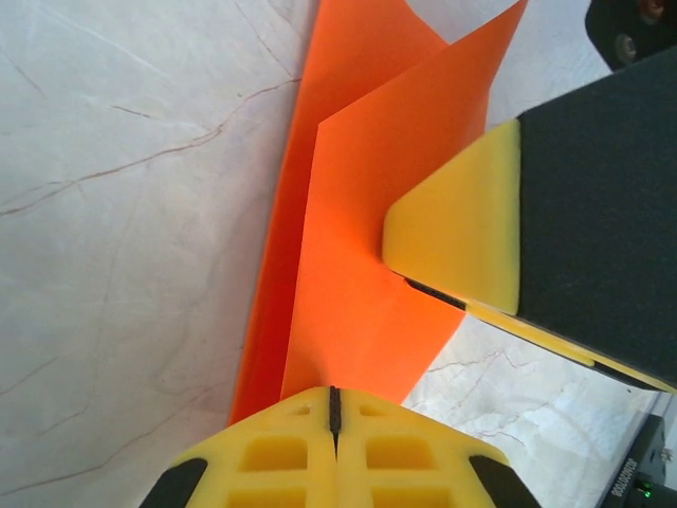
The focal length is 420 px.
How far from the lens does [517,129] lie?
0.075 metres

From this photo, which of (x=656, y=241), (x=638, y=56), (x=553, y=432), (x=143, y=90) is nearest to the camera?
(x=656, y=241)

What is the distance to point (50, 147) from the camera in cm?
7.4

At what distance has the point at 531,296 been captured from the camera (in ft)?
0.228

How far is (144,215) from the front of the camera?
0.279 feet

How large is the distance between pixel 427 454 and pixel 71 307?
0.069 meters

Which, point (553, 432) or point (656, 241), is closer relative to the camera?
point (656, 241)

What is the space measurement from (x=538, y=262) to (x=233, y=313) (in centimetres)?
6.7

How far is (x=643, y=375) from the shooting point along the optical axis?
0.064 m

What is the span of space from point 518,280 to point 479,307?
0.011 metres

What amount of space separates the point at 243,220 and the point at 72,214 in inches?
1.41

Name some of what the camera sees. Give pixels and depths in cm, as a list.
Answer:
- paper (370, 265): 11.8 cm

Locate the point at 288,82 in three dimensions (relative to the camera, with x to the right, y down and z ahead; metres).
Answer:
(-0.011, -0.045, 0.107)

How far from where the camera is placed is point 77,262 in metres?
0.078

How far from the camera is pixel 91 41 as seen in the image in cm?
7.8

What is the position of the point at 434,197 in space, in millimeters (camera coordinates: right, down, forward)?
(22, -13, 90)

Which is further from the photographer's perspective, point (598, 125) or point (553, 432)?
point (553, 432)

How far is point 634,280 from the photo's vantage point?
6.4 centimetres
